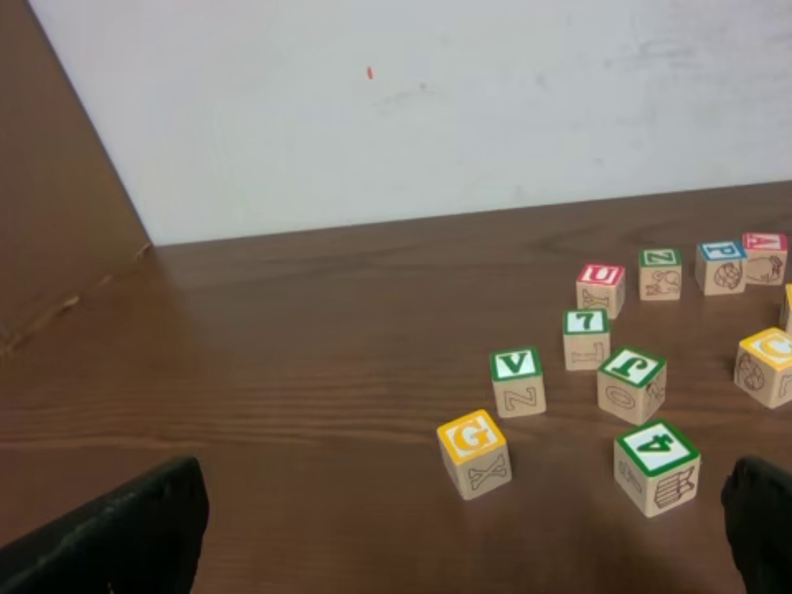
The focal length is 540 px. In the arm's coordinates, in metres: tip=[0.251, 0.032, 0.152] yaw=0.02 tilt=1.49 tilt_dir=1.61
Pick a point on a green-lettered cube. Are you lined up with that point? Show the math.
Green-lettered cube: pixel (657, 454)
Going straight down, the gripper lands: below the image
Error right in the image ≈ 0.076 m
Error up in the image ≈ 0.119 m
Image right, in the arm's axes = (cos(yaw), sin(yaw)) = (cos(0.02), sin(0.02)) = (1.000, 0.020)
Image up, in the arm's axes = (-sin(yaw), cos(yaw)) = (-0.020, 1.000)
Move = error right * image right + error up * image up = 0.076 * (1.000, 0.020) + 0.119 * (-0.020, 1.000) = (0.074, 0.121) m
New position = tip + move = (0.251, 0.032) + (0.074, 0.121) = (0.325, 0.153) m
Distance to move = sqrt(0.074^2 + 0.121^2) = 0.142 m
Lined up (within 0.02 m)? 0.142 >= 0.02, so no
